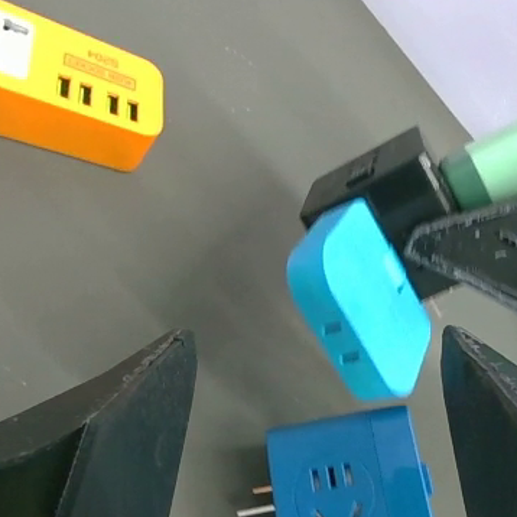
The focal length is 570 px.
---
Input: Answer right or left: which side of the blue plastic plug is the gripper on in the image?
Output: left
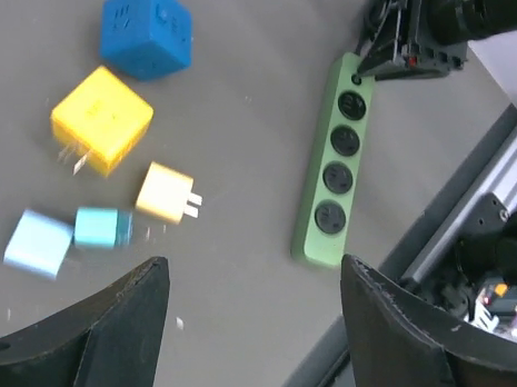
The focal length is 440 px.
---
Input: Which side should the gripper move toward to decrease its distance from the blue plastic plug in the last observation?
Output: left
